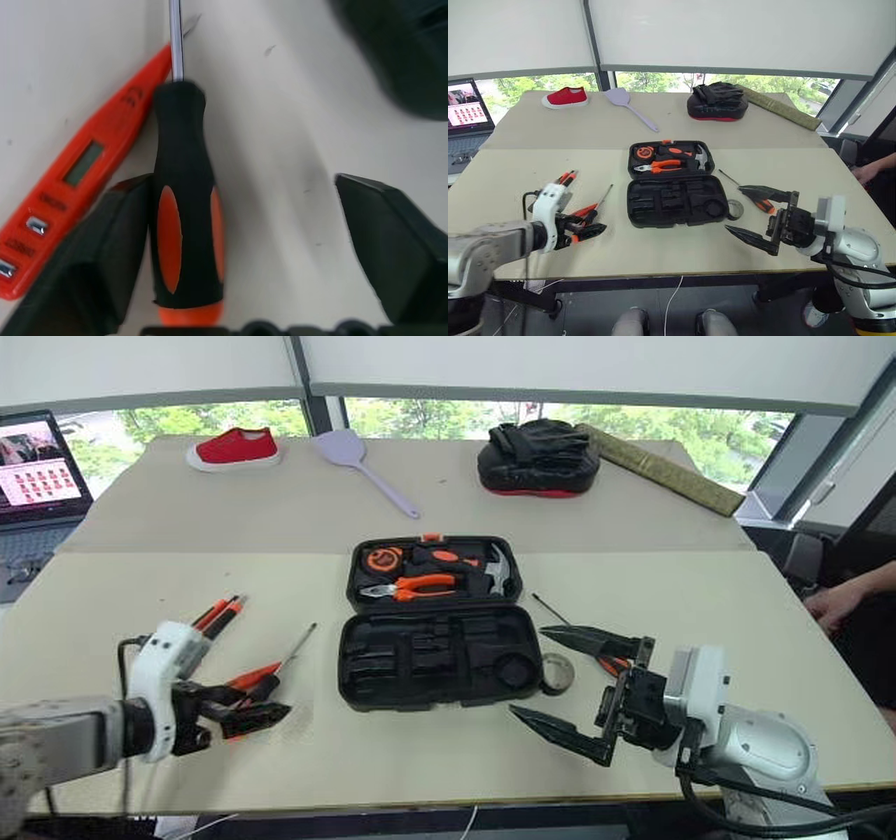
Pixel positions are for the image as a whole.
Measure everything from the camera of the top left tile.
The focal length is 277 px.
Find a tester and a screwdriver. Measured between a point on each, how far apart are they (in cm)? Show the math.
Tester: pixel (76, 168), depth ≈ 9.3 cm
Screwdriver: pixel (184, 209), depth ≈ 8.8 cm
Offset in the image plane ≈ 3.9 cm
Depth offset = 9.3 - 8.8 = 0.5 cm
Straight-line distance = sqrt(offset in the image plane^2 + depth offset^2) = sqrt(3.9^2 + 0.5^2) = 3.9 cm
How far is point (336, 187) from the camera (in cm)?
11.3
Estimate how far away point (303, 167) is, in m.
0.115
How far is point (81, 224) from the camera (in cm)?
6.4
